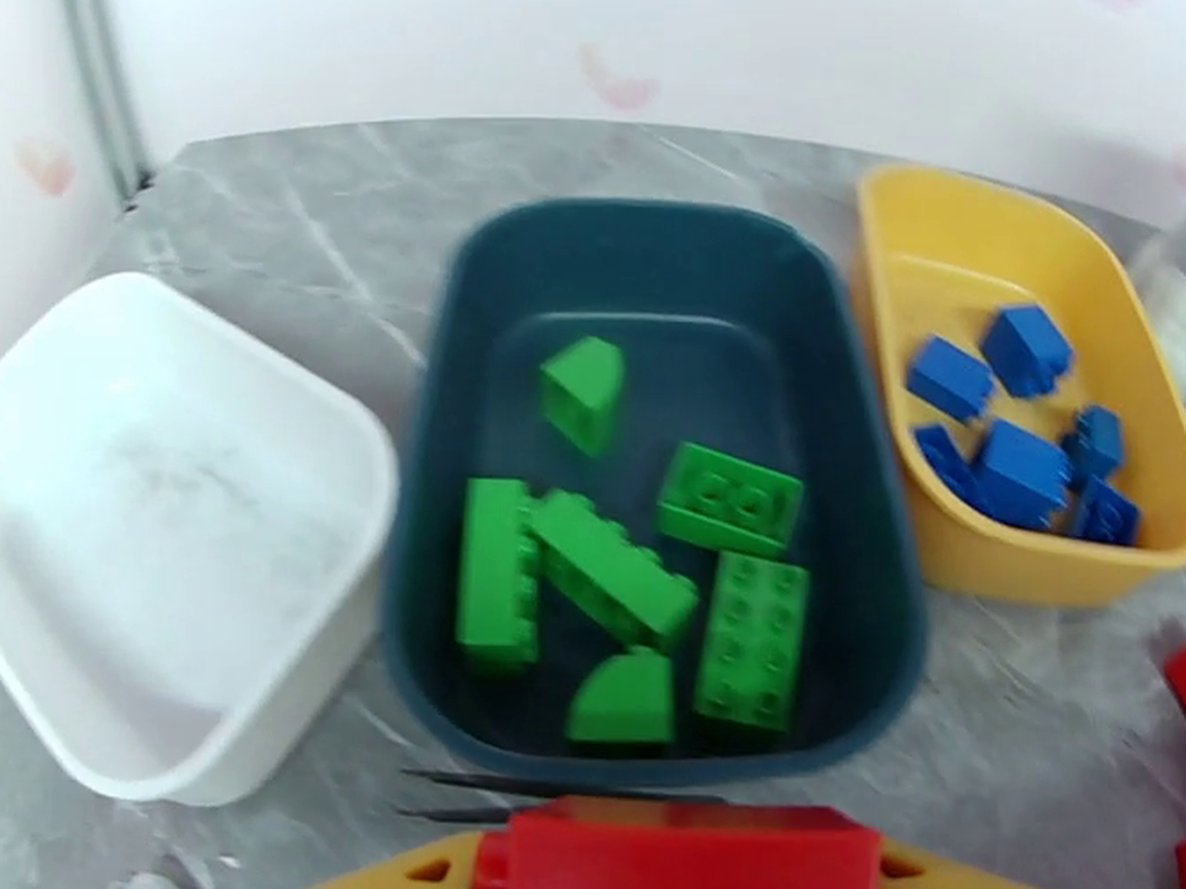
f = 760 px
I'm curious how wide the dark teal tray at x=725, y=312 is.
16.1 centimetres
Please give distance of the yellow tray at x=957, y=247 from the white tray at x=188, y=496.
42.9 centimetres
Which is nearest the camera out of the dark teal tray at x=725, y=312 and the white tray at x=188, y=496?
the white tray
